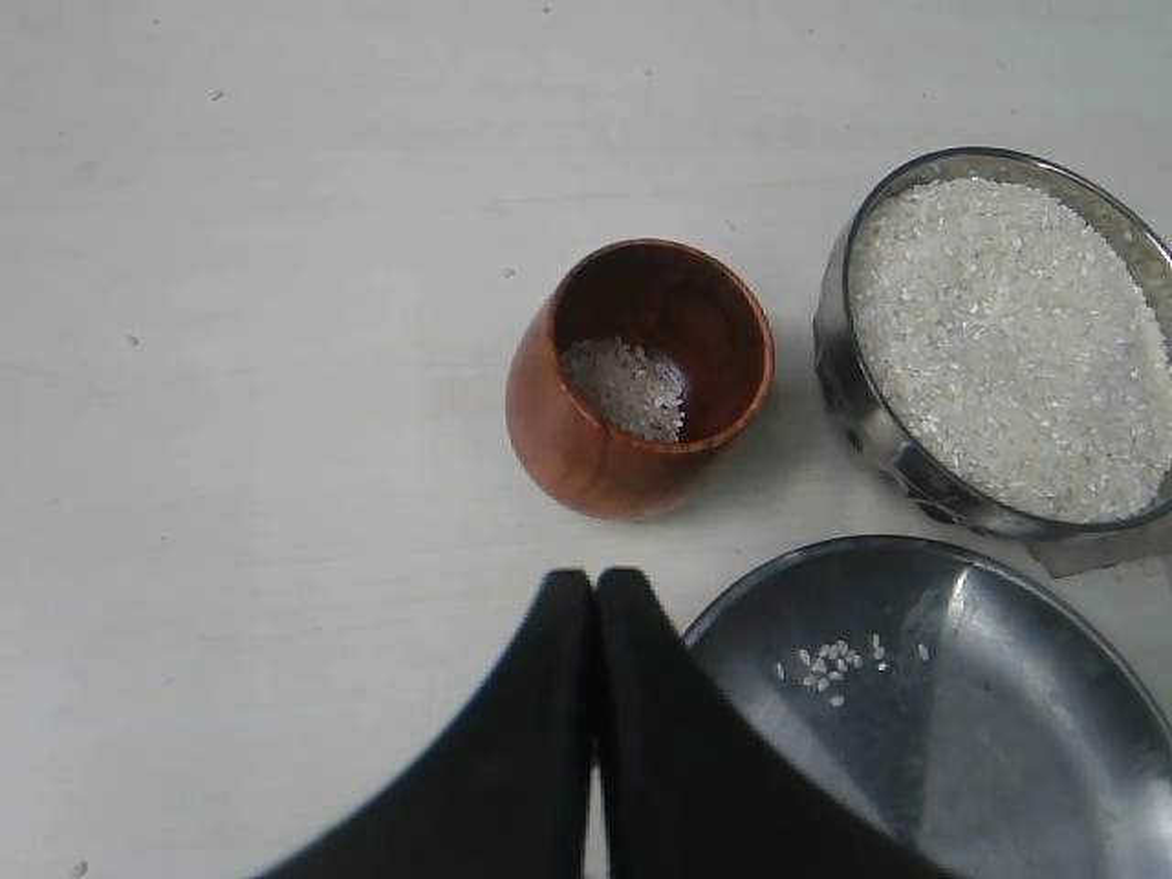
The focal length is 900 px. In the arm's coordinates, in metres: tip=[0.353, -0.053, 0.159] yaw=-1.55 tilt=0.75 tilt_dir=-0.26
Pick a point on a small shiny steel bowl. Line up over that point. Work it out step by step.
Small shiny steel bowl: at (856, 403)
Where the gripper would land: (446, 690)
Error right in the image ≈ 0.117 m
Error up in the image ≈ 0.086 m
Image right, in the arm's axes = (cos(yaw), sin(yaw)) = (cos(-1.55), sin(-1.55)) = (0.021, -1.000)
Image up, in the arm's axes = (-sin(yaw), cos(yaw)) = (1.000, 0.021)
Move = error right × image right + error up × image up = 0.117 × (0.021, -1.000) + 0.086 × (1.000, 0.021) = (0.088, -0.115) m
New position = tip + move = (0.353, -0.053) + (0.088, -0.115) = (0.441, -0.168) m
Distance to move = √(0.088² + (-0.115)²) = 0.145 m
Already lined up (within 0.02 m)? 0.145 ≥ 0.02, so no
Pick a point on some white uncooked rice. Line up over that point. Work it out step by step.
White uncooked rice: at (1011, 337)
Where the gripper would land: (446, 690)
Error right in the image ≈ 0.175 m
Error up in the image ≈ 0.112 m
Image right, in the arm's axes = (cos(yaw), sin(yaw)) = (cos(-1.55), sin(-1.55)) = (0.021, -1.000)
Image up, in the arm's axes = (-sin(yaw), cos(yaw)) = (1.000, 0.021)
Move = error right × image right + error up × image up = 0.175 × (0.021, -1.000) + 0.112 × (1.000, 0.021) = (0.116, -0.173) m
New position = tip + move = (0.353, -0.053) + (0.116, -0.173) = (0.469, -0.226) m
Distance to move = √(0.116² + (-0.173)²) = 0.208 m
Already lined up (within 0.02 m)? 0.208 ≥ 0.02, so no
